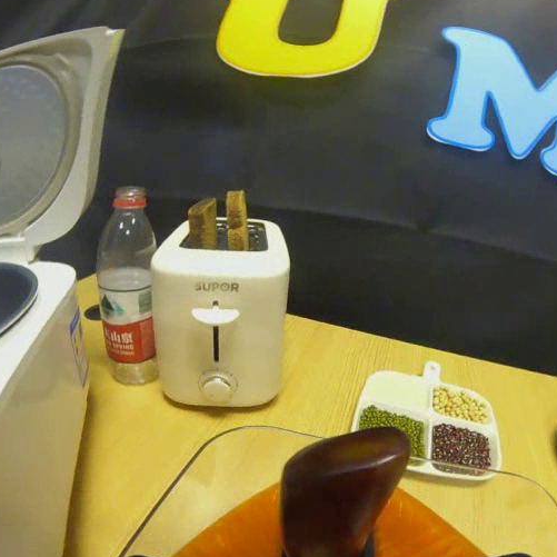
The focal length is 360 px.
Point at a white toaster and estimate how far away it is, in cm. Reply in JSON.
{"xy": [220, 289], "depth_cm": 26.3}
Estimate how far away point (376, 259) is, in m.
0.58
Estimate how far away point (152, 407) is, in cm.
31.2
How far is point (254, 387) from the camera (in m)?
0.32
